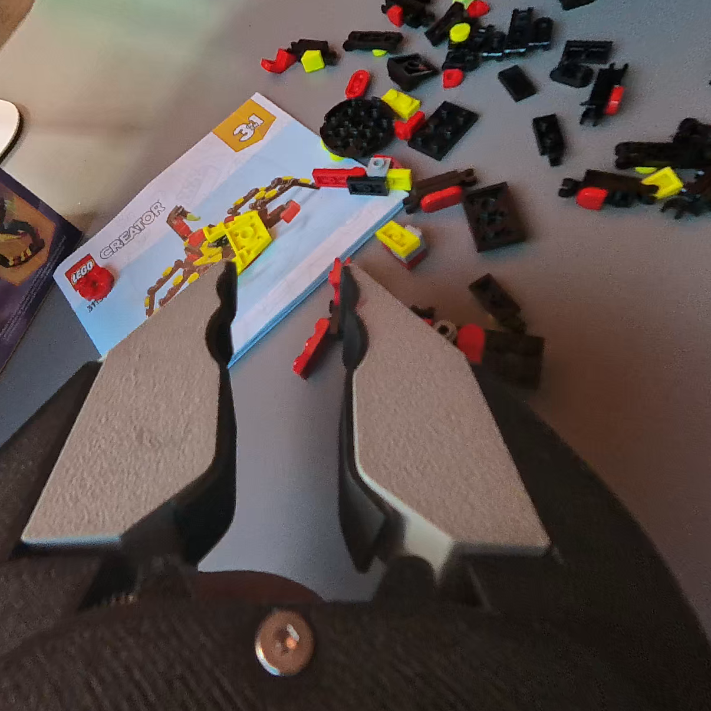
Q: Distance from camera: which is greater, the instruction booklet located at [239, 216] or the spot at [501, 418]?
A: instruction booklet located at [239, 216]
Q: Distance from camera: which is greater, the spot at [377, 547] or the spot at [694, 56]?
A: spot at [694, 56]
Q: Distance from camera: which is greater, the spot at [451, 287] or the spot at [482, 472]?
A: spot at [451, 287]
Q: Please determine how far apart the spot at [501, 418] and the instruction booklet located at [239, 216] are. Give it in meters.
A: 0.147
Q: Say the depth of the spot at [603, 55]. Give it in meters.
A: 0.187
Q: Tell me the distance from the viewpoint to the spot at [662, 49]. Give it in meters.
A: 0.187
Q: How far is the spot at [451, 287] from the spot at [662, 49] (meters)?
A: 0.123
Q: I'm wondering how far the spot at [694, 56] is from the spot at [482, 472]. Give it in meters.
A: 0.195
